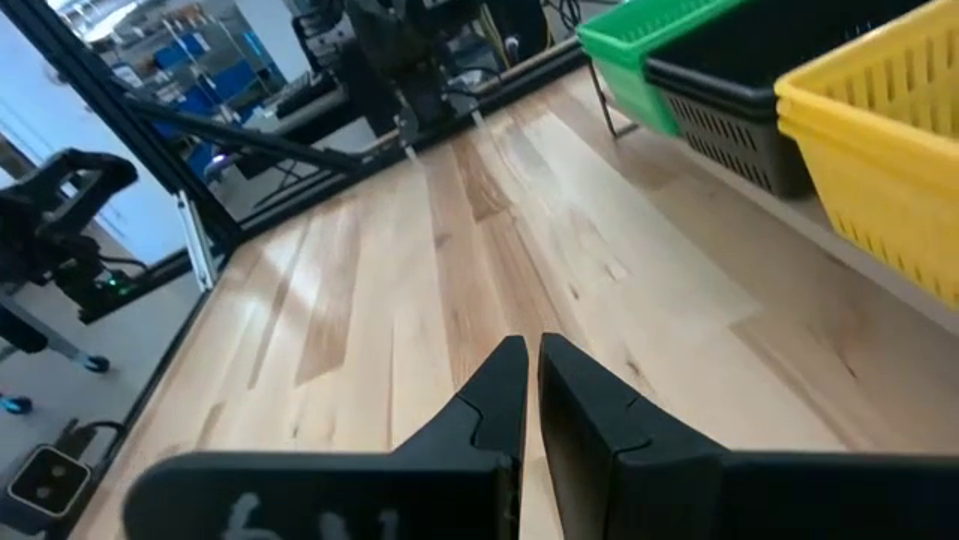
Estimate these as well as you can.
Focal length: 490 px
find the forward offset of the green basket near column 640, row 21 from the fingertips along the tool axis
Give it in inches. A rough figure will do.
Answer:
I'd say 13 in.
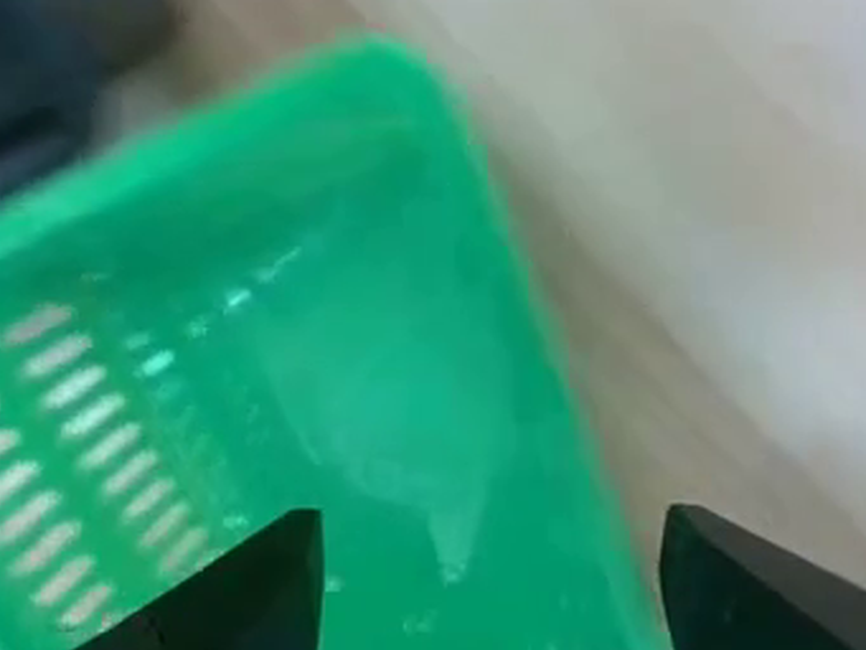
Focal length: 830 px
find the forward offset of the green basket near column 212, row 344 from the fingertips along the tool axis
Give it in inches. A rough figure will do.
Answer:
I'd say 3 in.
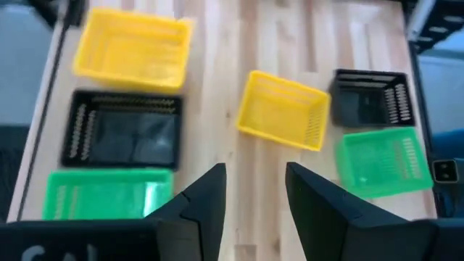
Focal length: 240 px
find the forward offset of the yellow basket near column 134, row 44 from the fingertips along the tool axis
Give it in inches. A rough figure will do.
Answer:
I'd say 13 in.
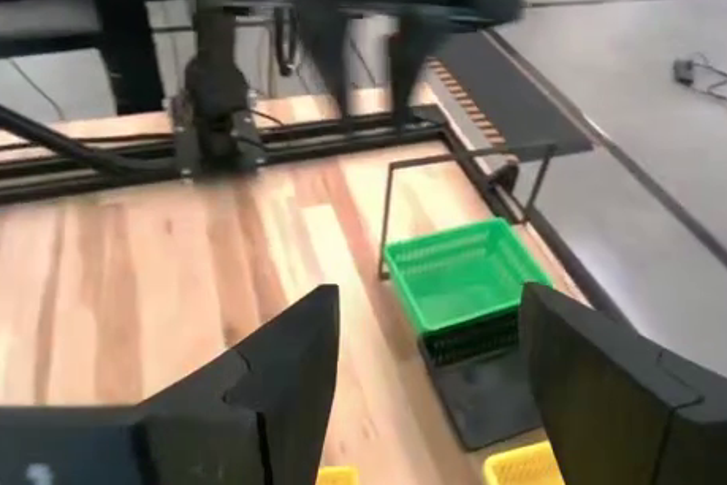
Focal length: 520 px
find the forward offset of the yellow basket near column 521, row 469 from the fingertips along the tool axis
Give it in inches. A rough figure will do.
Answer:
I'd say 8 in.
